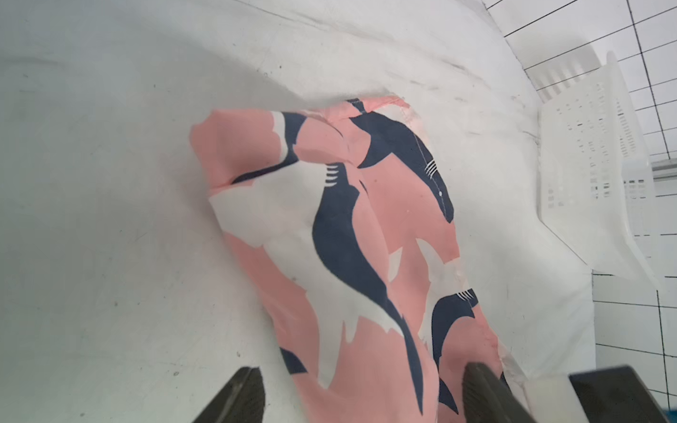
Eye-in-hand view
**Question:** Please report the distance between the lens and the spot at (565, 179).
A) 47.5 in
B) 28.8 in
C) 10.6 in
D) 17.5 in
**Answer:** D

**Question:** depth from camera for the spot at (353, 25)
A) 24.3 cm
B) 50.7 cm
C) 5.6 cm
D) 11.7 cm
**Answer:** A

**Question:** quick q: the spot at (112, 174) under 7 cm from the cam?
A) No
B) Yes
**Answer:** A

